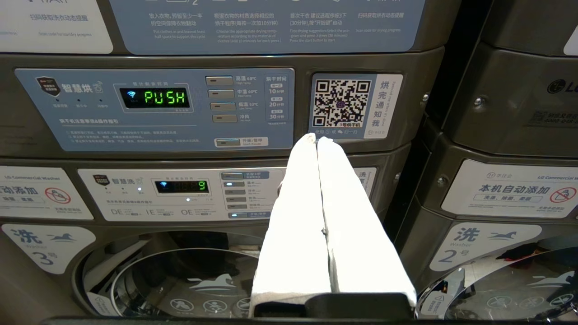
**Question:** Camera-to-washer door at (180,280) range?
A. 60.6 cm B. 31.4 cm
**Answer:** A

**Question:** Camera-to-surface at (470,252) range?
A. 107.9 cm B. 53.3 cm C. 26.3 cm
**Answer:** B

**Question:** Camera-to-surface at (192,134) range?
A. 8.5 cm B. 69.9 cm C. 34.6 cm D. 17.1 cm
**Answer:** C

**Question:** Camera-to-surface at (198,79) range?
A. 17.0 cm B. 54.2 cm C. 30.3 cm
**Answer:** C

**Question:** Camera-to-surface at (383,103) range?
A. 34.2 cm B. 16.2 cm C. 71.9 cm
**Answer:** A

